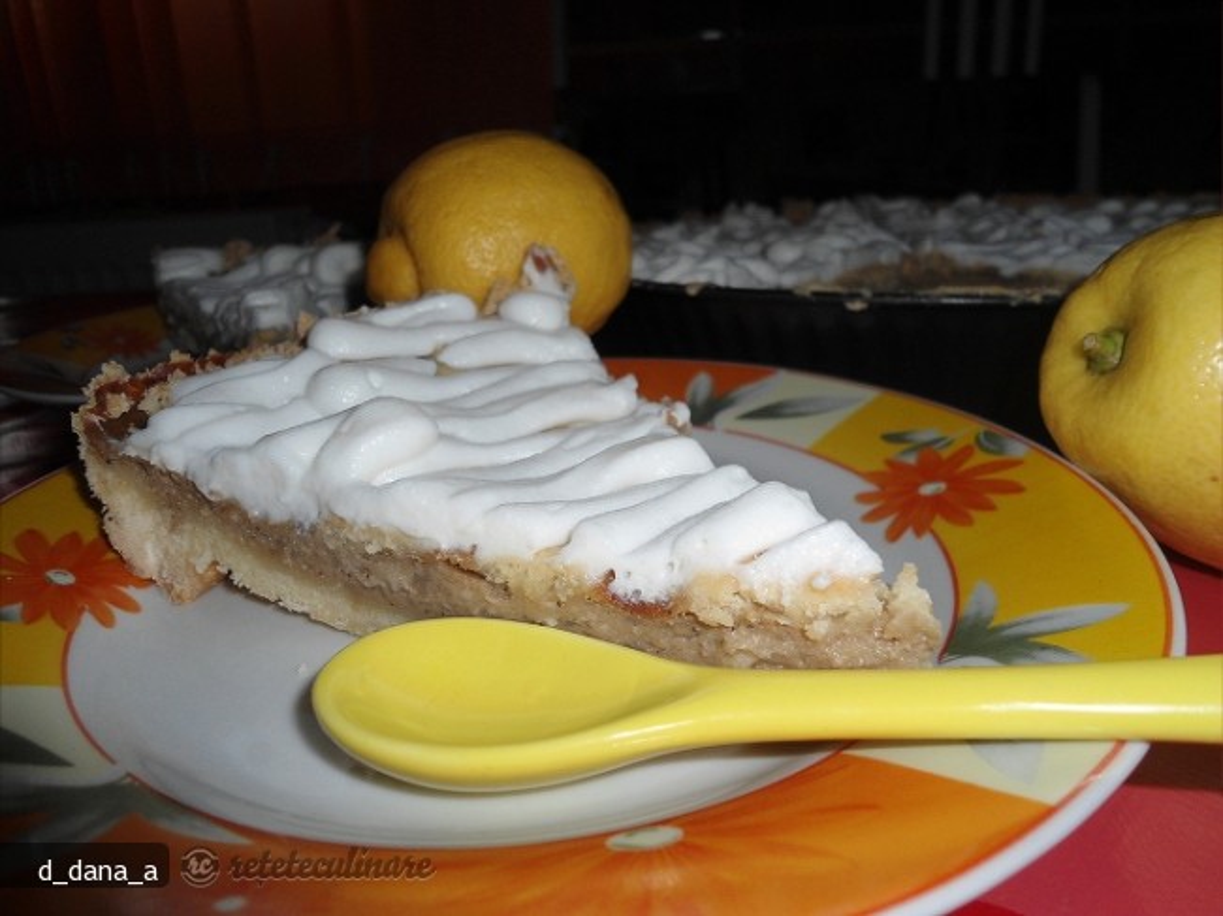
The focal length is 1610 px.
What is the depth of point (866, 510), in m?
0.383
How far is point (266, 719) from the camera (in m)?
0.324
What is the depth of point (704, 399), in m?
0.445
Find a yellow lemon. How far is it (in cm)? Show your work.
Location: (501, 222)
Opposite edges: (381, 221), (631, 226)
Apparent span = sqrt((631 - 381)**2 + (226 - 221)**2) = 250 px
Physical span ~ 7.0 cm
Distance = focal length * physical span / apparent span = 1610 * 7.0 / 250 = 45.1 cm
